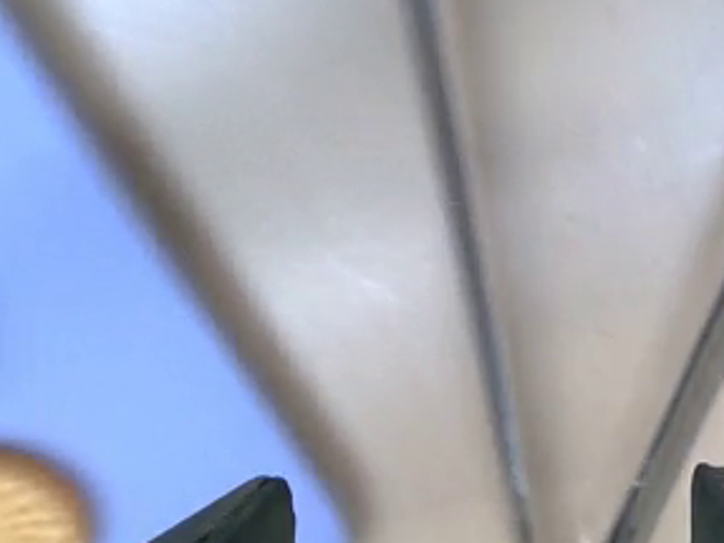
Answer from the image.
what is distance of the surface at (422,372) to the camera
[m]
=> About 0.241 m from the camera.
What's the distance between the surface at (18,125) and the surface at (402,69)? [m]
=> Looks like 0.080 m.
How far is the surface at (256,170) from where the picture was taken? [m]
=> About 0.223 m.
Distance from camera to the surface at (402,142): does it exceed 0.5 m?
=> no
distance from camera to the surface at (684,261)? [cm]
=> The camera is 22.1 cm from the surface at (684,261).
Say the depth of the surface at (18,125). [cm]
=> Close to 22.2 cm.
